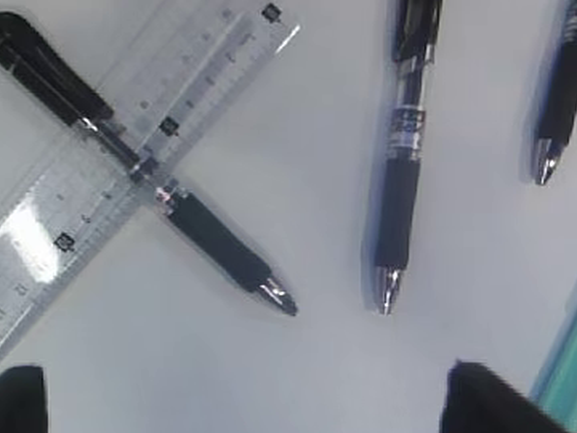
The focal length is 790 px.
If rows were numbered upward starting from the bottom edge, which of the mint-green pen at [568, 384] or the black pen at [571, 58] would be in a lower-numbered row?

The mint-green pen.

If a plan requires the black pen at [571, 58] to be left of the gripper in the camera view, is that requirement met?

No.

